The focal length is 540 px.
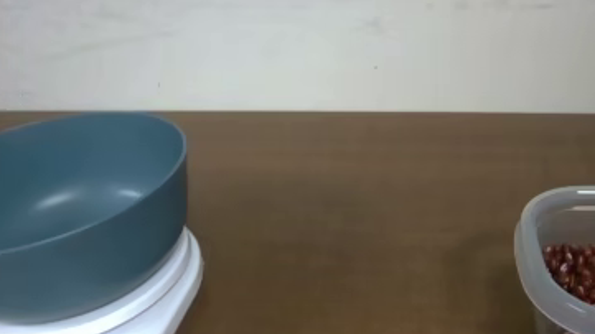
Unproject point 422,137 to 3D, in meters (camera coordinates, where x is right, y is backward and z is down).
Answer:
(0.129, -0.545, -0.030)

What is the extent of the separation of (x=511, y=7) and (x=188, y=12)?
34.5 cm

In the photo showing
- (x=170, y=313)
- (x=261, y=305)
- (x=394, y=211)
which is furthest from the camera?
(x=394, y=211)

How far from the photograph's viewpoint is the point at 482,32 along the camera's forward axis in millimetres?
547

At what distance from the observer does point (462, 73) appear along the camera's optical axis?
0.57 metres

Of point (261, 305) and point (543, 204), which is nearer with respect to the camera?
point (543, 204)

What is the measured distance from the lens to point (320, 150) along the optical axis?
1.790 feet

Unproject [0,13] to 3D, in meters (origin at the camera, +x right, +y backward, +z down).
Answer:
(-0.351, -0.678, -0.181)

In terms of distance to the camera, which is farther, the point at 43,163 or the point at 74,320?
the point at 43,163

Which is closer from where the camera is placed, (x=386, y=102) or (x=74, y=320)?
(x=74, y=320)

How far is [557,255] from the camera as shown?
0.943 ft

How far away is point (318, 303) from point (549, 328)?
14.9 cm

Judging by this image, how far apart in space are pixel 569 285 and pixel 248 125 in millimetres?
415

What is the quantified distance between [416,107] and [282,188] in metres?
0.21

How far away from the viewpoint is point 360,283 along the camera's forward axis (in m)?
0.36

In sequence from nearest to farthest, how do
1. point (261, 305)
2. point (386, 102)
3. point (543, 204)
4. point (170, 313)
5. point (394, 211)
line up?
point (543, 204) < point (170, 313) < point (261, 305) < point (394, 211) < point (386, 102)

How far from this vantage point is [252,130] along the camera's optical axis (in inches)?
23.80

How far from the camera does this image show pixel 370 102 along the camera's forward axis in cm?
61.5

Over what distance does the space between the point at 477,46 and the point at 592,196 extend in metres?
0.30

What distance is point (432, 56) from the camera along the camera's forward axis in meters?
0.57

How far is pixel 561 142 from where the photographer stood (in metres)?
0.51

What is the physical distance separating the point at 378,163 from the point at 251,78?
208mm

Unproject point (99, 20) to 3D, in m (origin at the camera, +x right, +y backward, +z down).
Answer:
(-0.227, -0.650, -0.168)
